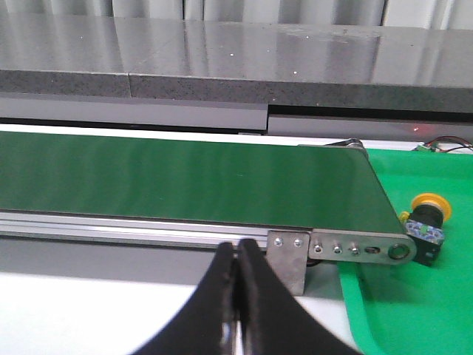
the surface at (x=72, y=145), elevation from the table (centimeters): 6.7
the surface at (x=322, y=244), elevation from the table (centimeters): 5.9
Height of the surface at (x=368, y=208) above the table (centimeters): 6.8
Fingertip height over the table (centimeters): 16.9
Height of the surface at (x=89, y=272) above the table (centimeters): 0.0
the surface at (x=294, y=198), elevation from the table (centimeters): 6.8
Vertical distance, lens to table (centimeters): 25.6
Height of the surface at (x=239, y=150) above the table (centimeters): 6.8
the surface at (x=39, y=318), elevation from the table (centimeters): 0.0
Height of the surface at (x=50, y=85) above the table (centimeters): 7.1
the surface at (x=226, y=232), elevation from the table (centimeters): 6.0
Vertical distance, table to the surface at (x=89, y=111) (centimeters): 2.4
